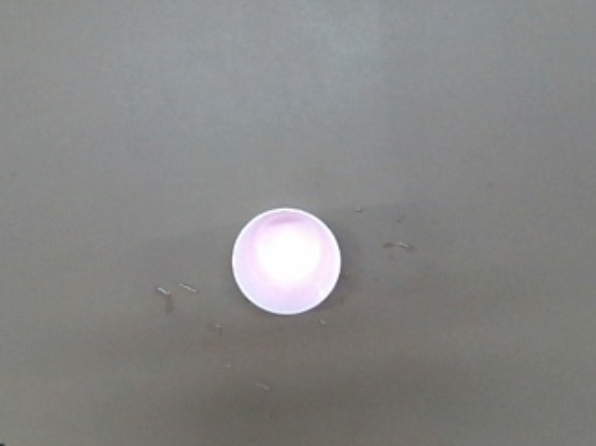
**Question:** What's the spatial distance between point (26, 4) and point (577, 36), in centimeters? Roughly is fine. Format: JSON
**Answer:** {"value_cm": 45}

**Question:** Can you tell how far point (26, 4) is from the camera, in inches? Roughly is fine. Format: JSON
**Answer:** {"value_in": 22}

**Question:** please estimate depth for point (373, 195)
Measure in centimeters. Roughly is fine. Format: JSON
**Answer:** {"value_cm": 57}

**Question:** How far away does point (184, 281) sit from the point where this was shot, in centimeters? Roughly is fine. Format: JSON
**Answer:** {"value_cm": 58}

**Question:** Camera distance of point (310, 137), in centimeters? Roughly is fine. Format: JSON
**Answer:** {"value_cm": 57}

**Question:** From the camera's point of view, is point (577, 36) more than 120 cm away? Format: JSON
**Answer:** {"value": false}

